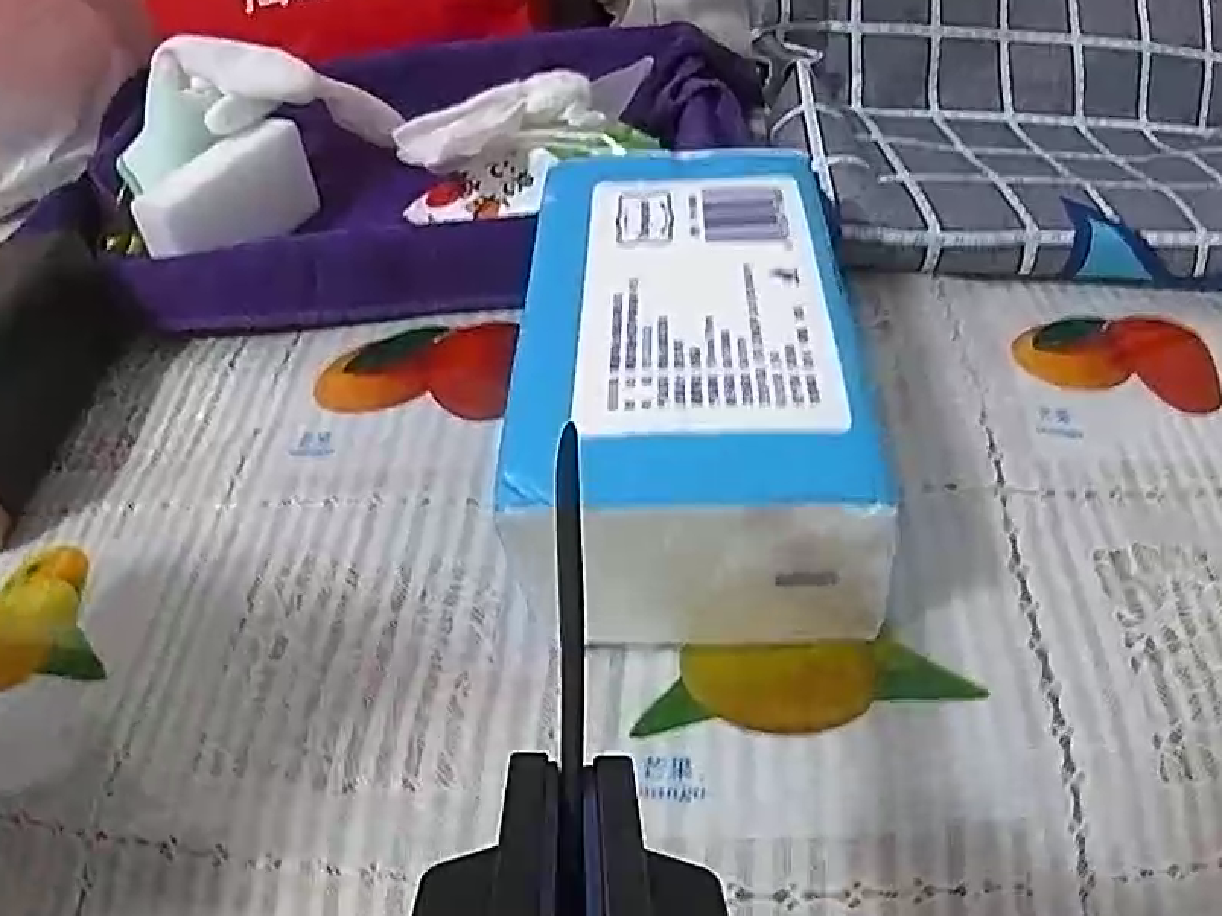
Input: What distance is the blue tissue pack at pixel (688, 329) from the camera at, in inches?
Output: 9.0 inches
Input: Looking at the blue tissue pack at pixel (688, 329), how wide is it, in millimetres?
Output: 86 millimetres
